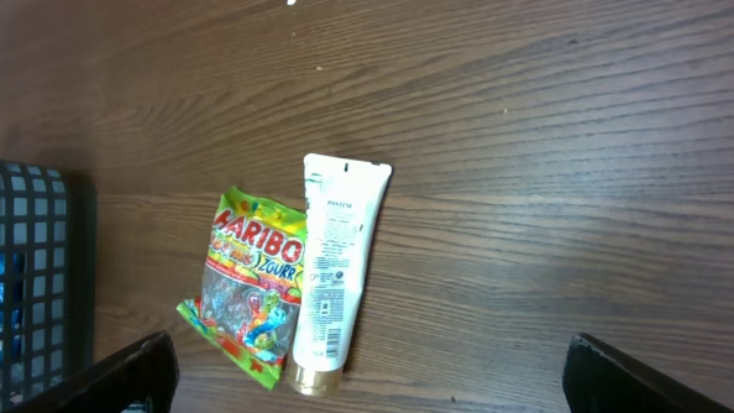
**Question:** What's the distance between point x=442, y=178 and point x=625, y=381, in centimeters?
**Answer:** 27.6

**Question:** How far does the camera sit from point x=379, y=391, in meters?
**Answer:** 0.371

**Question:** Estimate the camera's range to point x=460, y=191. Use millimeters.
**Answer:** 335

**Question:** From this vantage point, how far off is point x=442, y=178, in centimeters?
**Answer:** 34.2

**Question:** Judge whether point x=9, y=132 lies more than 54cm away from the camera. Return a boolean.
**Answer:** True

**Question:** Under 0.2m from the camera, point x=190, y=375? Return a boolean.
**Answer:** False

